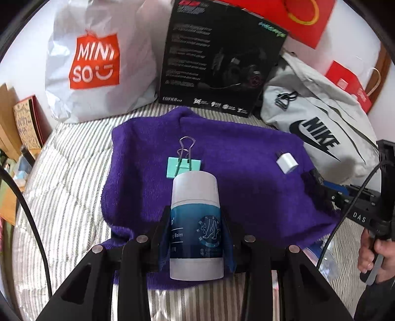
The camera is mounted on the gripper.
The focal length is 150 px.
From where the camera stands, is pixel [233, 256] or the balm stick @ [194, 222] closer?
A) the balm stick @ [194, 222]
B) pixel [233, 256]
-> B
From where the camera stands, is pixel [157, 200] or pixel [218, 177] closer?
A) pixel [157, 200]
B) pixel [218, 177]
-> A
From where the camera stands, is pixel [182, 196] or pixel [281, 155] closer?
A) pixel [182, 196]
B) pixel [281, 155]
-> A
